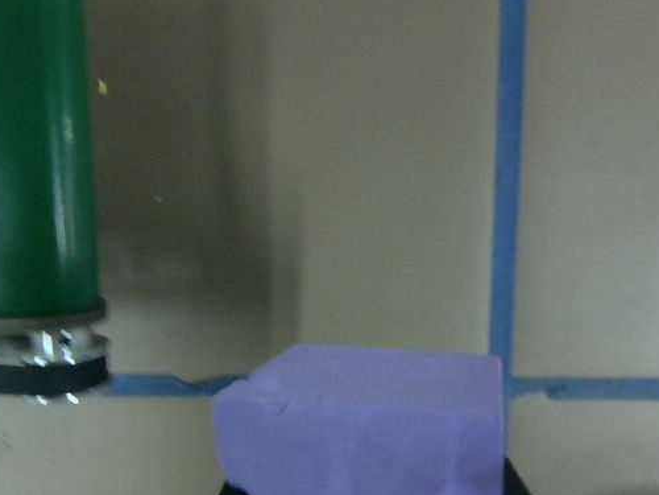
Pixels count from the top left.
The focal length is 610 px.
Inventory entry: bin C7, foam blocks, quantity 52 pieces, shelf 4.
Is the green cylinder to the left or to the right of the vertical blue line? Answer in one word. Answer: Left
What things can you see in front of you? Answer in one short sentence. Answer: I can see a purple block, a green cylinder with a silver and black end, and blue lines on a pale surface.
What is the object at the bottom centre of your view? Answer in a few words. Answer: A purple block
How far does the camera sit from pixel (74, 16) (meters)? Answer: 0.172
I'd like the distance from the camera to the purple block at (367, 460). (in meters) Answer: 0.129
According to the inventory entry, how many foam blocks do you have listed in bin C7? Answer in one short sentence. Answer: The entry lists 52 pieces.
